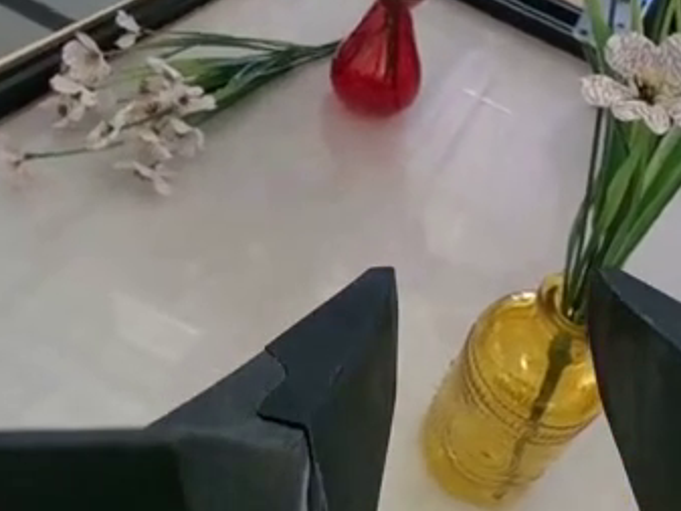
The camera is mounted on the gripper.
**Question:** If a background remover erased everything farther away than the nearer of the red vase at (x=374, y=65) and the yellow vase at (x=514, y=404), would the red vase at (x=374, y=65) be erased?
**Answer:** yes

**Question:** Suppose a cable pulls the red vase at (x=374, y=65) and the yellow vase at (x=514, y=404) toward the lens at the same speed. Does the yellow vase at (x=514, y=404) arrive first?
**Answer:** yes

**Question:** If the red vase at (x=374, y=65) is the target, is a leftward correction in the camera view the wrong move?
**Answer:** no

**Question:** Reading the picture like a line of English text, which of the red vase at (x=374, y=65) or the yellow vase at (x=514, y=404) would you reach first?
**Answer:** the red vase

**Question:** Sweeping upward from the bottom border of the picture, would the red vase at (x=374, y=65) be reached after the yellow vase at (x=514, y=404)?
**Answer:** yes

